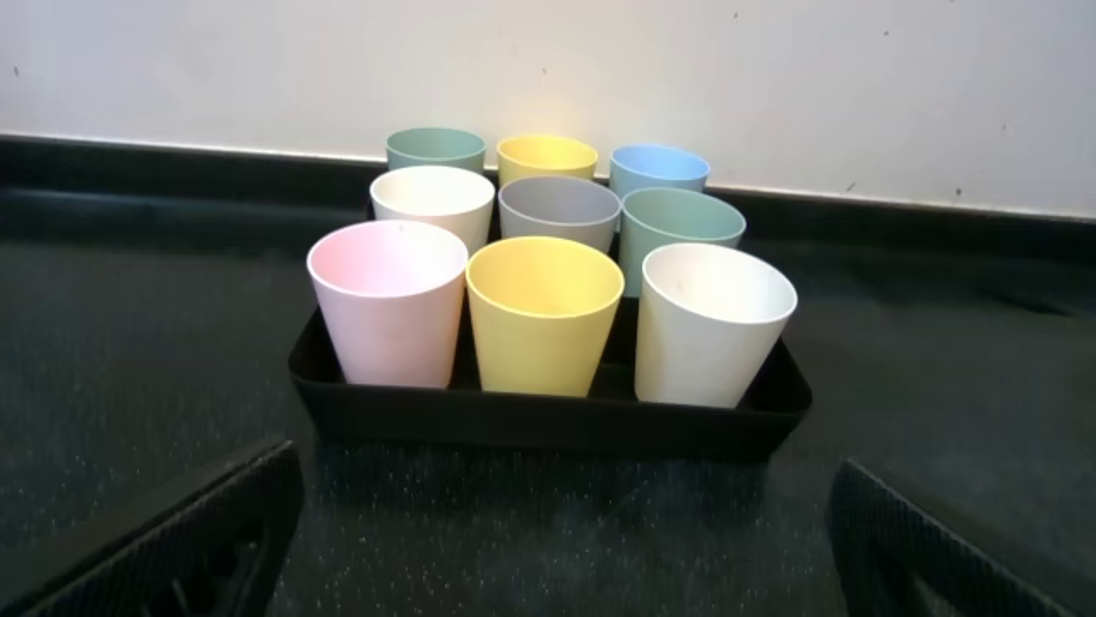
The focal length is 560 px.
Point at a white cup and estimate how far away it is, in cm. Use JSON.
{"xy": [716, 299], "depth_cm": 30.5}
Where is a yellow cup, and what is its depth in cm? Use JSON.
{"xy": [545, 281], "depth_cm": 29.8}
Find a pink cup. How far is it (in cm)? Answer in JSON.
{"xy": [386, 264], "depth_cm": 30.3}
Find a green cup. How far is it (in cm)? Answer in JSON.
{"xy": [672, 215], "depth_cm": 36.7}
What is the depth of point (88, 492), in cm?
24.9
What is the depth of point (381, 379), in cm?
27.7
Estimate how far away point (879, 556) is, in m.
0.077
